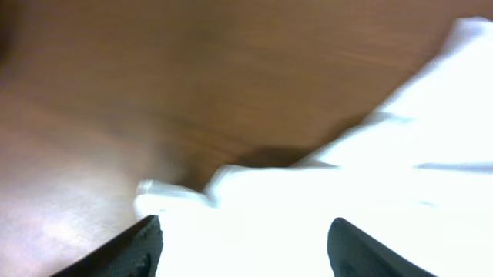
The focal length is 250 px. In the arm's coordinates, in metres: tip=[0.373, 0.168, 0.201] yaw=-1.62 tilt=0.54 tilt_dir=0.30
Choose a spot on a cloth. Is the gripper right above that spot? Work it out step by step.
Cloth: pixel (406, 185)
Spot straight below the gripper: (280, 180)
Error right in the picture ≈ 0.135 m
Error up in the picture ≈ -0.002 m
Picture right, in the arm's axes = (cos(yaw), sin(yaw)) = (cos(-1.62), sin(-1.62)) = (-0.049, -0.999)
Picture up, in the arm's axes = (-sin(yaw), cos(yaw)) = (0.999, -0.049)
Move = error right * picture right + error up * picture up = 0.135 * (-0.049, -0.999) + (-0.002) * (0.999, -0.049) = (-0.009, -0.135) m
Goal = tip + move = (0.373, 0.168) + (-0.009, -0.135) = (0.364, 0.033) m
Length of the move = sqrt((-0.009)^2 + (-0.135)^2) = 0.135 m
Lined up (within 0.02 m)? 0.135 >= 0.02, so no
